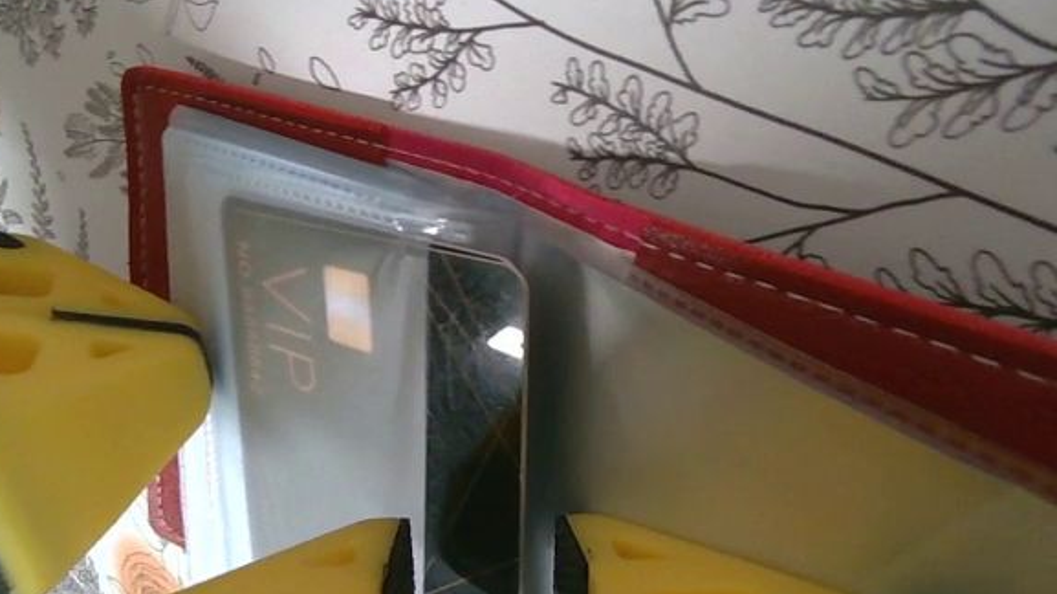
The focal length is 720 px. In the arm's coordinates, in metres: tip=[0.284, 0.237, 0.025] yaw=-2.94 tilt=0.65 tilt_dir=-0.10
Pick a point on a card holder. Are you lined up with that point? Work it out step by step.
Card holder: at (740, 404)
Where the gripper would land if lowered straight down: (485, 549)
Offset right in the image ≈ 0.029 m
Offset up in the image ≈ 0.027 m
Image right, in the arm's axes = (cos(yaw), sin(yaw)) = (cos(-2.94), sin(-2.94)) = (-0.980, -0.200)
Image up, in the arm's axes = (-sin(yaw), cos(yaw)) = (0.200, -0.980)
Move = offset right × image right + offset up × image up = 0.029 × (-0.980, -0.200) + 0.027 × (0.200, -0.980) = (-0.023, -0.032) m
New position = tip + move = (0.284, 0.237) + (-0.023, -0.032) = (0.261, 0.205) m
Length of the move = √((-0.023)² + (-0.032)²) = 0.039 m
Lined up (within 0.02 m)? 0.039 ≥ 0.02, so no
